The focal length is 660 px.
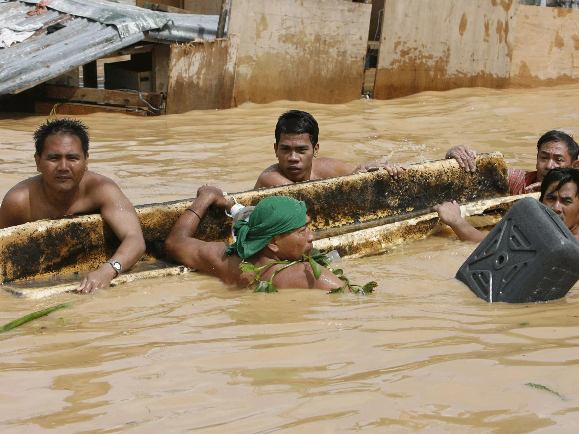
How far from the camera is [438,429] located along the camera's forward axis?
7.05 ft

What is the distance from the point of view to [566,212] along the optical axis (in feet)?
15.3

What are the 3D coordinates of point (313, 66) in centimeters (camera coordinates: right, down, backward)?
(38, -243, -1067)

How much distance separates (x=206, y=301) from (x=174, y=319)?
344 mm

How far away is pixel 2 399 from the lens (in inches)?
93.9

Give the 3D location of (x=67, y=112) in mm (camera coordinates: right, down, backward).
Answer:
(-3293, -1552, -9828)

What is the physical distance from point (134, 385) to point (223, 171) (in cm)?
484

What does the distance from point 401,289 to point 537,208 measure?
2.89ft

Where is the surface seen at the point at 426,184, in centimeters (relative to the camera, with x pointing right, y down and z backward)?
(120, -28, -578)

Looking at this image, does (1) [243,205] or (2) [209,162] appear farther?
(2) [209,162]

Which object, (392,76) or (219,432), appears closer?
(219,432)

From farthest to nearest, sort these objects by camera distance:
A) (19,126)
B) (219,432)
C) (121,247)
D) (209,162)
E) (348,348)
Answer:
(19,126), (209,162), (121,247), (348,348), (219,432)

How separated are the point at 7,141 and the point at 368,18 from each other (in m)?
5.99

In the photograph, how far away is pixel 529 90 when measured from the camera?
1176 cm

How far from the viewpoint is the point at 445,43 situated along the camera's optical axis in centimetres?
1132

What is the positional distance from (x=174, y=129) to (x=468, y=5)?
5.65 meters

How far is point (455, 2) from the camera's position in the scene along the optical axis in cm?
1117

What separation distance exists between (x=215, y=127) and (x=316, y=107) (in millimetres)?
2004

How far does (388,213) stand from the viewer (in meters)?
5.62

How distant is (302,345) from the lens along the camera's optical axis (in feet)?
9.38

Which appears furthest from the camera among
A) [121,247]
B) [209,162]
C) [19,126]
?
[19,126]

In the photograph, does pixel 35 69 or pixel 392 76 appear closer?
pixel 35 69

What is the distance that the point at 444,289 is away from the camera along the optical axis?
386 cm
